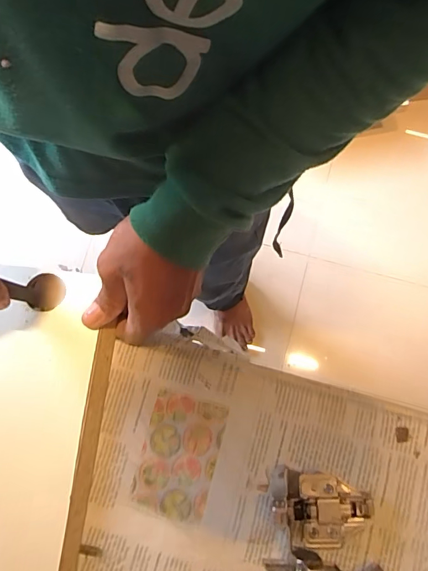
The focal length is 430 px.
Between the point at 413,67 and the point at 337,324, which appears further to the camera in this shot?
the point at 337,324

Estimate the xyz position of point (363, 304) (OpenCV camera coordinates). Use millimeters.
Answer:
(417, 53, 1204)

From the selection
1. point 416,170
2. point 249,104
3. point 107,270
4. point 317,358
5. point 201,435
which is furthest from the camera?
point 416,170

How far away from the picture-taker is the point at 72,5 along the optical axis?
0.696 ft

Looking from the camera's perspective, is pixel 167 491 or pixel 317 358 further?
pixel 317 358

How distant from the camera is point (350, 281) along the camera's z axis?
3.981 feet

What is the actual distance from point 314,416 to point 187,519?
13.5cm

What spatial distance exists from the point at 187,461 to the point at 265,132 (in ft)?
0.88

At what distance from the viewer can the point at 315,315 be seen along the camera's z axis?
3.843ft

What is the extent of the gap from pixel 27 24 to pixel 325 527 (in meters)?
0.38

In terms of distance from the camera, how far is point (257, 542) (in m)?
0.35

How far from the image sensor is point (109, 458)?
0.37m

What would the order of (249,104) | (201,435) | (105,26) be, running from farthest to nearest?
1. (201,435)
2. (249,104)
3. (105,26)

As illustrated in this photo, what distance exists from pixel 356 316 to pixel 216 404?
90.6cm

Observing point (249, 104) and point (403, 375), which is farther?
point (403, 375)

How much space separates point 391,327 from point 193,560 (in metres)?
0.99

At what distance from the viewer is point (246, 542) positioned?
13.76 inches

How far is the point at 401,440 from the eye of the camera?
1.201 feet

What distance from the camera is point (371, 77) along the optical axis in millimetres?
254

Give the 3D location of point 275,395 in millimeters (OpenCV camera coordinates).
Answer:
(54, 96, 377)

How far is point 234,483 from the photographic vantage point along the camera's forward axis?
360 mm

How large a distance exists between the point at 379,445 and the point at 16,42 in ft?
1.25

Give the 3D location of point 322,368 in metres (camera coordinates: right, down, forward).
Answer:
(0.285, 0.218, 1.132)
